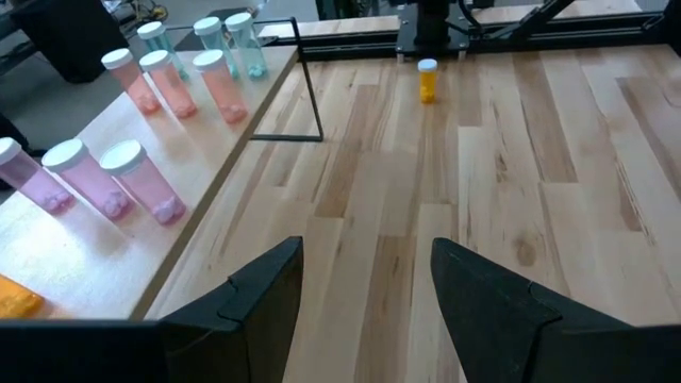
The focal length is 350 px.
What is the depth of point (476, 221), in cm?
37.8
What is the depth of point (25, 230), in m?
0.264
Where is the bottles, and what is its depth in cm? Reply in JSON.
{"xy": [139, 181], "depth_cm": 21.8}
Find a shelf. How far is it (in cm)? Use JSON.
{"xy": [64, 255], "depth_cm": 24.1}
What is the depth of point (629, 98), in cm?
46.5
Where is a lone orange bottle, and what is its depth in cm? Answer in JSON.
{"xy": [426, 79], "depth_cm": 50.7}
